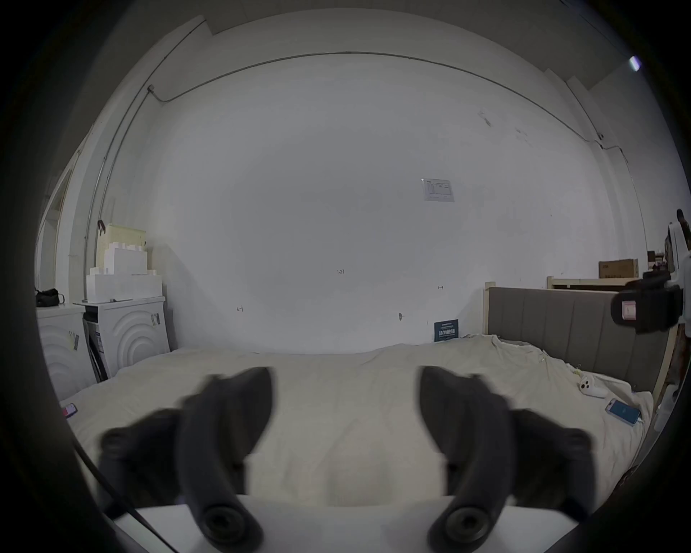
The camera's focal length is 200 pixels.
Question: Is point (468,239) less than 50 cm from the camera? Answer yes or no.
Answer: no

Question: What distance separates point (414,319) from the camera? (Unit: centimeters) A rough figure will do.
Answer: roughly 117 cm

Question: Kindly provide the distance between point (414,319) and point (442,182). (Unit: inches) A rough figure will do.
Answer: roughly 36 in

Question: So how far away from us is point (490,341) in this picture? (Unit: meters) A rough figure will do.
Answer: roughly 0.91 m

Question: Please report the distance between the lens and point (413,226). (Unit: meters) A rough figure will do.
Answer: roughly 1.18 m

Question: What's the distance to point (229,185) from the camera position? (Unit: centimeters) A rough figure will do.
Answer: roughly 116 cm

